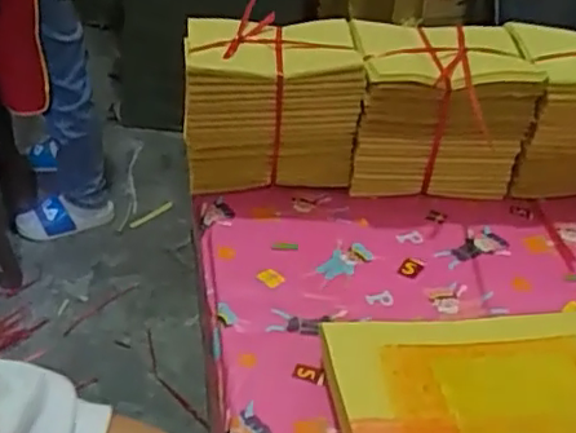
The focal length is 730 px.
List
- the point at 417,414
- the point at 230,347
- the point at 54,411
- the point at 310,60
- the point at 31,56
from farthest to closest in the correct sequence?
the point at 31,56
the point at 310,60
the point at 230,347
the point at 417,414
the point at 54,411

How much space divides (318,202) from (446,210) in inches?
4.90

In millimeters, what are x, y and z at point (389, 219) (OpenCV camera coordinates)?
(96, 2, 700)

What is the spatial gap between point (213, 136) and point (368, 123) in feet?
0.476

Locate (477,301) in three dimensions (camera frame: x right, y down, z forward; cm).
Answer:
(15.7, 7.0, 61.7)

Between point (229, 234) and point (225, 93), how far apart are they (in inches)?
5.08

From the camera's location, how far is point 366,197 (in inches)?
28.73

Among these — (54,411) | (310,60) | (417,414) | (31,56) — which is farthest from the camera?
(31,56)

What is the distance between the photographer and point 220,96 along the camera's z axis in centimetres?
66.5

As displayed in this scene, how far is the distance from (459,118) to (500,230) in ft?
0.367

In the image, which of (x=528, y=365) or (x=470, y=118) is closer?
(x=528, y=365)

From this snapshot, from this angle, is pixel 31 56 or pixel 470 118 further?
pixel 31 56

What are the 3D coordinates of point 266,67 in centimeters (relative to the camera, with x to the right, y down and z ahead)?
(-1.9, -13.4, 65.7)

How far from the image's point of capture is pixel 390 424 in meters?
0.479

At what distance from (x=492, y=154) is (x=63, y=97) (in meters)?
1.130

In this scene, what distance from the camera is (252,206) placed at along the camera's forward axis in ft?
2.317

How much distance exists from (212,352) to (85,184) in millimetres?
1242

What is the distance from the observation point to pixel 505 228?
69.7 cm

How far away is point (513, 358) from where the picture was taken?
53.9 centimetres

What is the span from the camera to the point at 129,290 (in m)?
1.655

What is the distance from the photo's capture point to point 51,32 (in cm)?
150.4

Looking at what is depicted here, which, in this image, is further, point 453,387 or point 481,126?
point 481,126

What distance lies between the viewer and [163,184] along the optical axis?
1951mm
